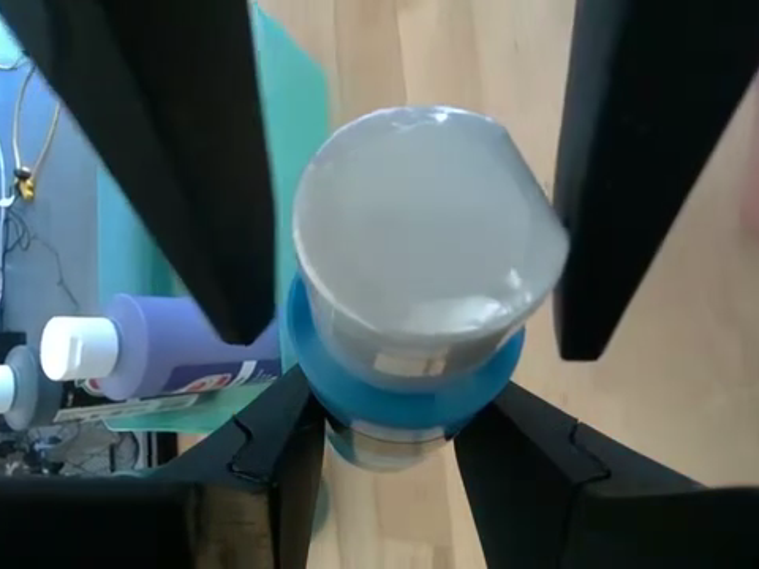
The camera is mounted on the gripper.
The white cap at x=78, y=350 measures 3.2 centimetres across.
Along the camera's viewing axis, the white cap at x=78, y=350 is 21.4 centimetres out.
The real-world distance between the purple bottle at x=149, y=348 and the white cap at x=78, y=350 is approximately 2.8 centimetres.
